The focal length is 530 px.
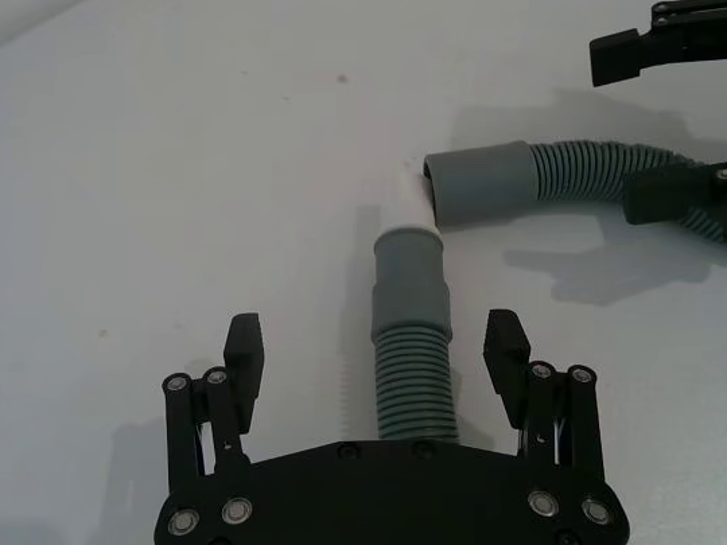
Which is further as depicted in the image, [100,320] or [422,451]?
[100,320]

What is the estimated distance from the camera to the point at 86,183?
200 millimetres

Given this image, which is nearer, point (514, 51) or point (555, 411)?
point (555, 411)

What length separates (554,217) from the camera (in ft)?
0.702

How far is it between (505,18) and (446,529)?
270 millimetres

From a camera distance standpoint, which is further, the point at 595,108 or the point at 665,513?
the point at 595,108

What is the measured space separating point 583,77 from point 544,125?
0.047 metres

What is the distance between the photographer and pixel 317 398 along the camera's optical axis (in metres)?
0.165

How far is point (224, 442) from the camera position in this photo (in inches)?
4.45

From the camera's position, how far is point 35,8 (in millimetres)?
267

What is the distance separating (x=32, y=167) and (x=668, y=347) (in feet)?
0.800

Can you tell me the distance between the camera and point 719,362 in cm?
18.4

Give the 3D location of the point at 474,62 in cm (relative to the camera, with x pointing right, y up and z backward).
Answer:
(5.4, 10.2, -25.6)

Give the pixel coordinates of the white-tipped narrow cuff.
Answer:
[408,285]

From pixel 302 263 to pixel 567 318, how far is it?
3.78 inches

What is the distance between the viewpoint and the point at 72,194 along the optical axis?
0.197 metres

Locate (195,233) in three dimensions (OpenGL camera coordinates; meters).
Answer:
(-0.061, 0.014, -0.192)

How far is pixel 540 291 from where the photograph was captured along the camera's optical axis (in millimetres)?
194
